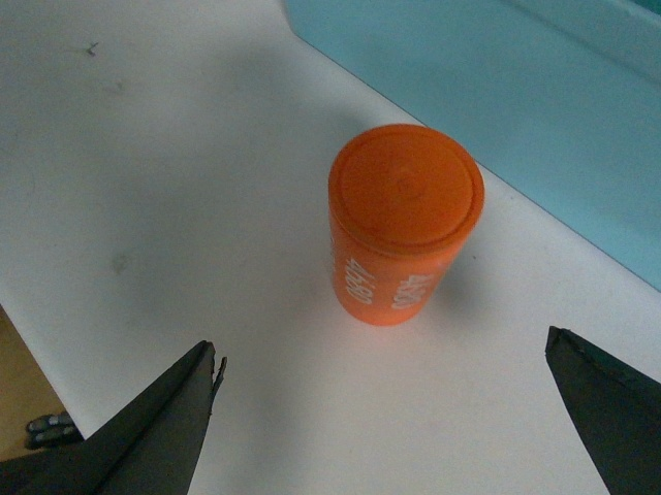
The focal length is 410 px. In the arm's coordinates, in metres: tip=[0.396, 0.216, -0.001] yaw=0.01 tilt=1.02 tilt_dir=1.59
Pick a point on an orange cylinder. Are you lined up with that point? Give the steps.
Orange cylinder: at (405, 185)
Where the gripper would land, going straight down: (347, 397)
Offset right in the image ~ 0.013 m
Offset up in the image ~ 0.048 m
Image right, in the arm's axes = (cos(yaw), sin(yaw)) = (cos(0.01), sin(0.01)) = (1.000, 0.010)
Image up, in the arm's axes = (-sin(yaw), cos(yaw)) = (-0.010, 1.000)
Move = offset right * image right + offset up * image up = 0.013 * (1.000, 0.010) + 0.048 * (-0.010, 1.000) = (0.013, 0.048) m
Target = tip + move = (0.396, 0.216) + (0.013, 0.048) = (0.409, 0.264) m
Length of the move = sqrt(0.013**2 + 0.048**2) = 0.050 m
Lined up (within 0.02 m)? 0.050 >= 0.02, so no
